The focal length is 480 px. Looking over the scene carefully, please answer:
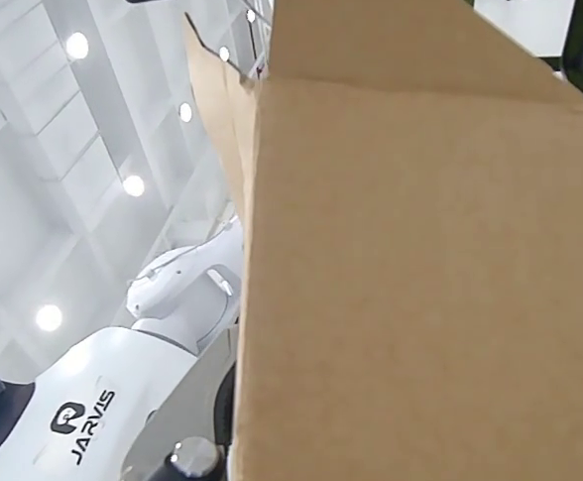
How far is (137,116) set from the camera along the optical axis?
5.677 m

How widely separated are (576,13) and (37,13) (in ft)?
16.709

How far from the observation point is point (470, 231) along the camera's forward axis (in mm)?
83

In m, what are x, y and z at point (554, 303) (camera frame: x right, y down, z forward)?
(0.041, 0.010, 0.075)

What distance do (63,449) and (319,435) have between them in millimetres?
402

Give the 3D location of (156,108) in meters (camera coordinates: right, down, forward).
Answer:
(-1.700, -1.632, 6.015)

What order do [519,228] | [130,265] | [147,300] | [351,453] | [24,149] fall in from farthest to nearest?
[130,265], [24,149], [147,300], [519,228], [351,453]

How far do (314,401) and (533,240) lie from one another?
0.048m

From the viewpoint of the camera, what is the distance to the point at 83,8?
16.067ft

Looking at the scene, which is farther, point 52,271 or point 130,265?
point 130,265

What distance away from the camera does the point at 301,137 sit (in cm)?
9.2

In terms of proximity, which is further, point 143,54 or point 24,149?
point 143,54

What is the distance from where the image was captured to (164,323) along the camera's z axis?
1.898 ft

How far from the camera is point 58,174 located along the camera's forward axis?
4.845 m

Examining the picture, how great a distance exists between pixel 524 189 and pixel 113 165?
5964mm

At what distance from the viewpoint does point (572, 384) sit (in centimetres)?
6.7

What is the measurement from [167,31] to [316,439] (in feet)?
22.340

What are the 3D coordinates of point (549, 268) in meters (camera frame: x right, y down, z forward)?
(0.042, 0.004, 0.079)

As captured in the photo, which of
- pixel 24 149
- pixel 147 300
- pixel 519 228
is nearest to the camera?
pixel 519 228

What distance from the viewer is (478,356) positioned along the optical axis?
0.069m

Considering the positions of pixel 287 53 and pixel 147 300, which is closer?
pixel 287 53

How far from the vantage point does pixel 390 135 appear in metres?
0.094
